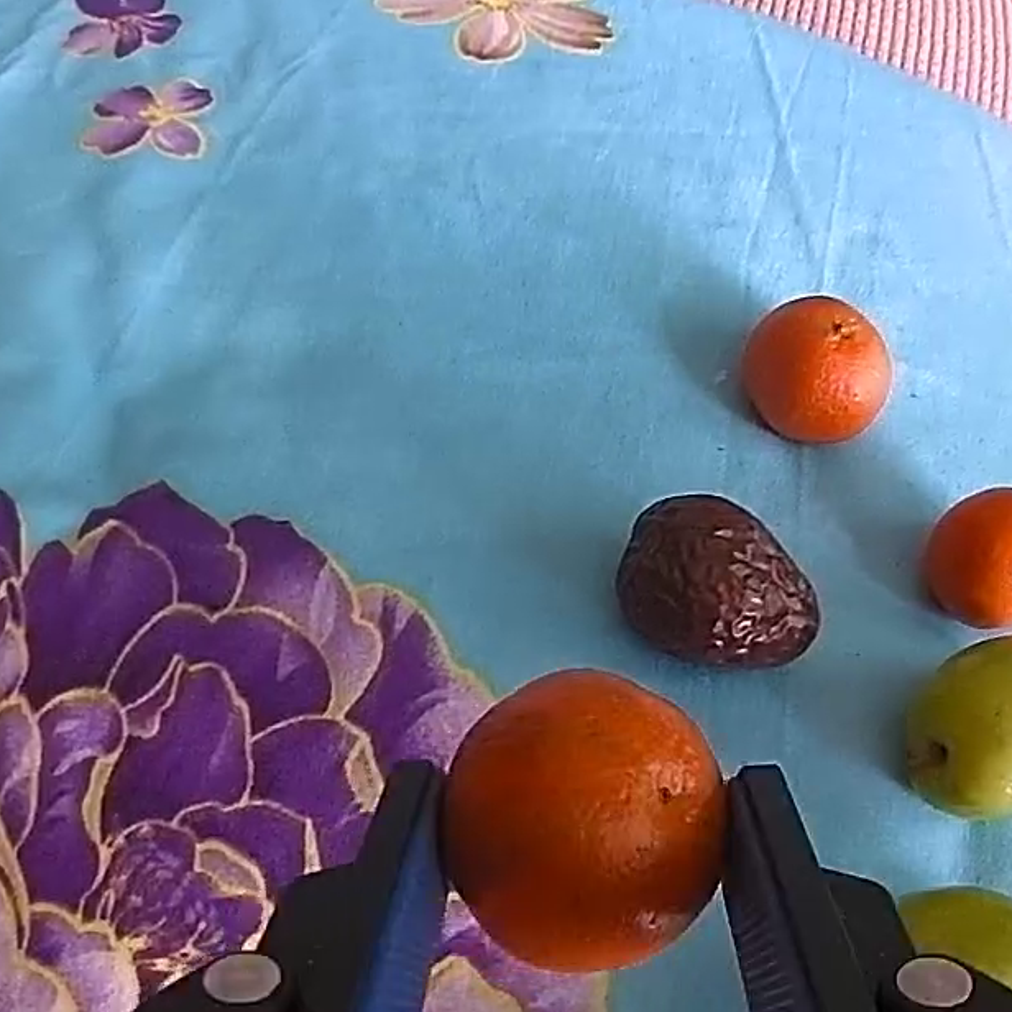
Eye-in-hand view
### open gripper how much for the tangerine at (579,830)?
Roughly 1.2 inches.

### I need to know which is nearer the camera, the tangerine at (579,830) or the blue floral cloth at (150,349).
The tangerine.

